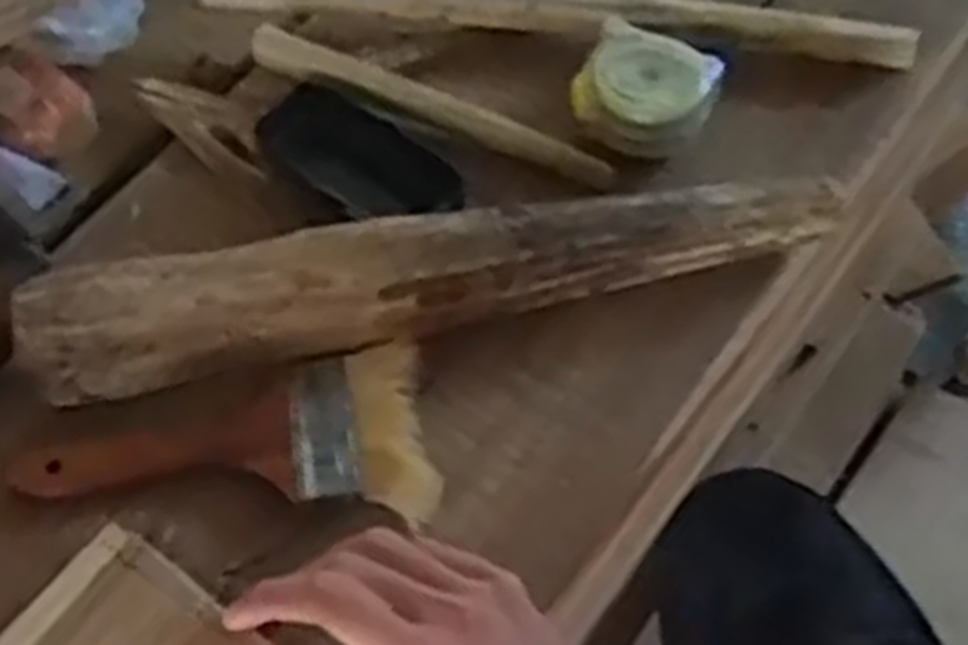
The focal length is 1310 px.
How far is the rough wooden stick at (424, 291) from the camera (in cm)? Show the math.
Endpoints: (16, 349), (838, 213)
Physical size ~ 38.5 cm
Size in pixels = sqrt((838 - 16)**2 + (349 - 213)**2) = 833 px
Depth = focal length * physical size / size in pixels = 1310 * 38.5 / 833 = 60.5 cm
